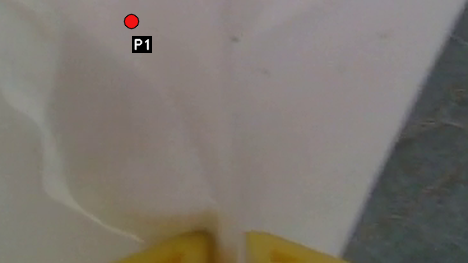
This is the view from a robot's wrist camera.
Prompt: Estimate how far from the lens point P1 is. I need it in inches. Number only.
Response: 4.9

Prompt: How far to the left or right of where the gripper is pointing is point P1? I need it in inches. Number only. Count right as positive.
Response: -0.9

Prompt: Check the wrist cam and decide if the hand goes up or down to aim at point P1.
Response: up

